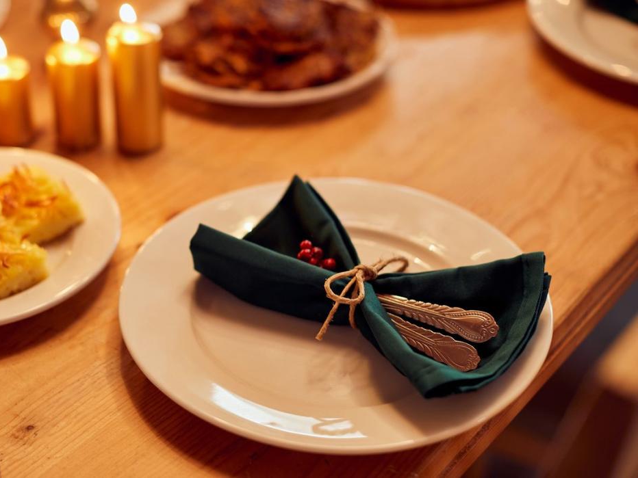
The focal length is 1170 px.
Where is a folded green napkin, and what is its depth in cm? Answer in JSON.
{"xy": [307, 299], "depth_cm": 75.9}
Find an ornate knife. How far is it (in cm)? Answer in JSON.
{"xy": [444, 317], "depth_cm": 72.8}
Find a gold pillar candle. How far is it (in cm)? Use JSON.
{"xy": [75, 87], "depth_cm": 95.6}
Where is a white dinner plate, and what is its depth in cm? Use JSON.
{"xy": [285, 351], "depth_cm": 74.9}
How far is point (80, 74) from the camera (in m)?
0.947
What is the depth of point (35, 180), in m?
0.849
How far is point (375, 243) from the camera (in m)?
0.834
